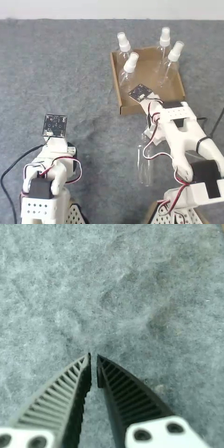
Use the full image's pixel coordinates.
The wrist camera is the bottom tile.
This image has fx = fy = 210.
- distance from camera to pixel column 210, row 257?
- 15.8 cm
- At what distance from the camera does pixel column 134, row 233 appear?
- 16.2 cm
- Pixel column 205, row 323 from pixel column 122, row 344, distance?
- 6.0 cm
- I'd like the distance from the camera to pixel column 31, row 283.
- 15.3 cm
